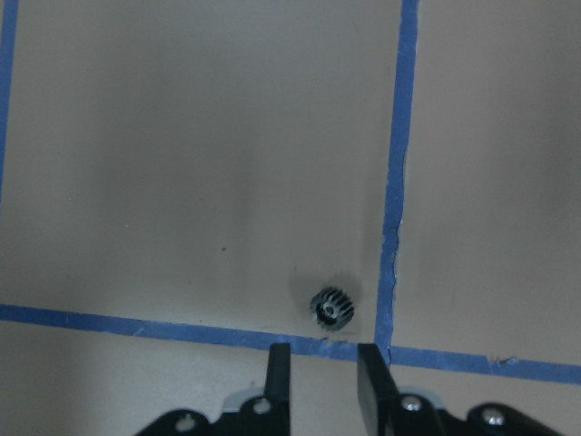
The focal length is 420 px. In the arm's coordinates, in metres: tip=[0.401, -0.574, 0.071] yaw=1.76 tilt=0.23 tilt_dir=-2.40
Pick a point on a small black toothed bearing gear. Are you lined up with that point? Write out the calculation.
Small black toothed bearing gear: pixel (331, 306)
Where the gripper would land: (331, 333)
Offset right in the picture ≈ 0.001 m
Offset up in the picture ≈ 0.015 m
Picture right, in the arm's axes = (cos(yaw), sin(yaw)) = (cos(1.76), sin(1.76)) = (-0.188, 0.982)
Picture up, in the arm's axes = (-sin(yaw), cos(yaw)) = (-0.982, -0.188)
Move = offset right * picture right + offset up * picture up = 0.001 * (-0.188, 0.982) + 0.015 * (-0.982, -0.188) = (-0.015, -0.002) m
New position = tip + move = (0.401, -0.574) + (-0.015, -0.002) = (0.386, -0.576) m
Length of the move = sqrt((-0.015)^2 + (-0.002)^2) = 0.015 m
Lined up (within 0.02 m)? 0.015 < 0.02, so yes
